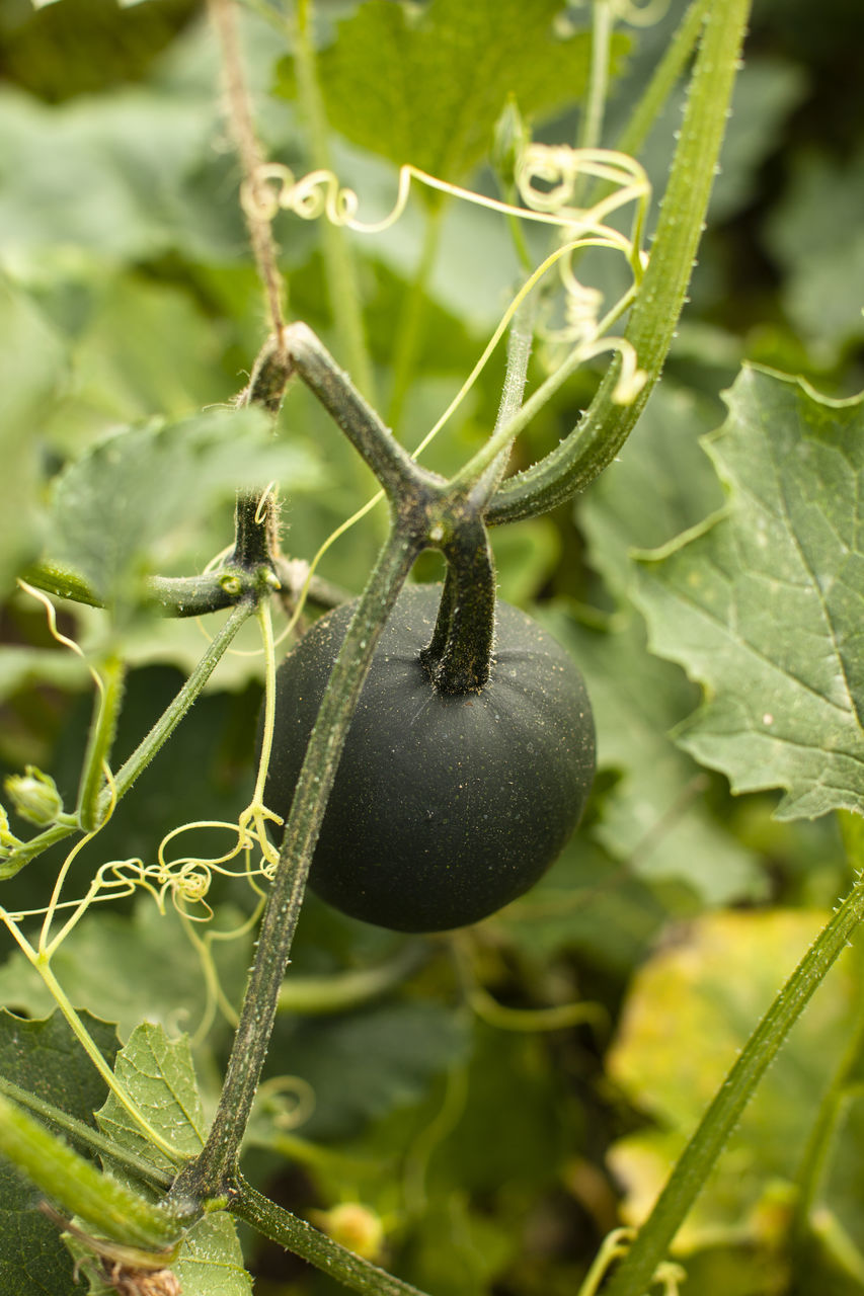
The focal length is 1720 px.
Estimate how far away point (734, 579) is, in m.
0.728
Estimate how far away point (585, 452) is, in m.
0.584
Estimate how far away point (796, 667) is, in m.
0.700
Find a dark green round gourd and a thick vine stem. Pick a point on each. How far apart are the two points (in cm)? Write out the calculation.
Dark green round gourd: at (439, 770), depth ≈ 60.2 cm
Thick vine stem: at (296, 869), depth ≈ 56.1 cm
Difference in the image plane ≈ 5.5 cm
Depth difference = 60.2 - 56.1 = 4.1 cm
Total distance = √(difference in the image plane² + depth difference²) = √(5.5² + 4.1²) = 6.9 cm
